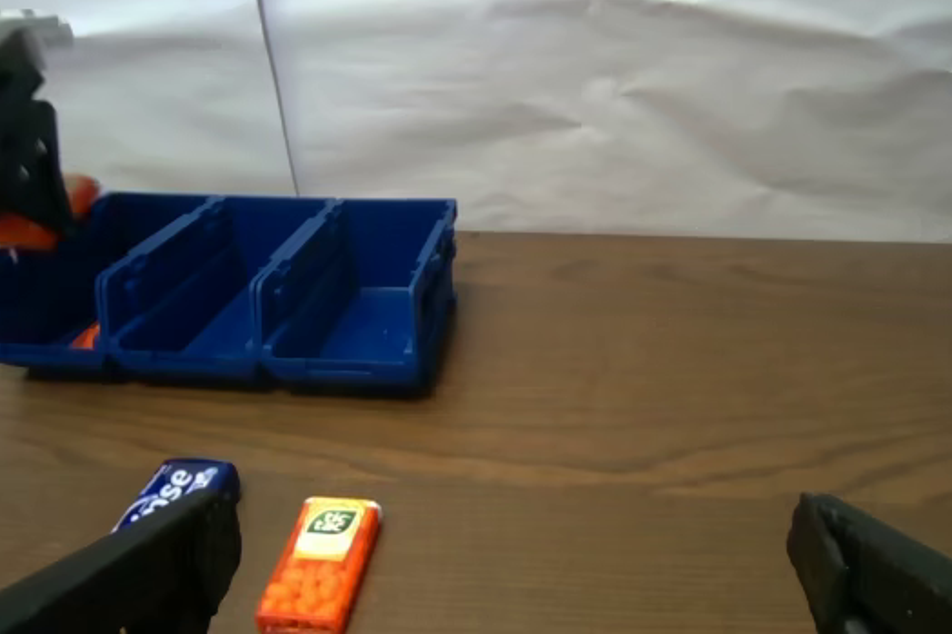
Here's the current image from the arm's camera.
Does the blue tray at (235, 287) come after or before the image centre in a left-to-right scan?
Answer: Before
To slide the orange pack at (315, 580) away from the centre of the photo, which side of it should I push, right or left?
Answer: Right
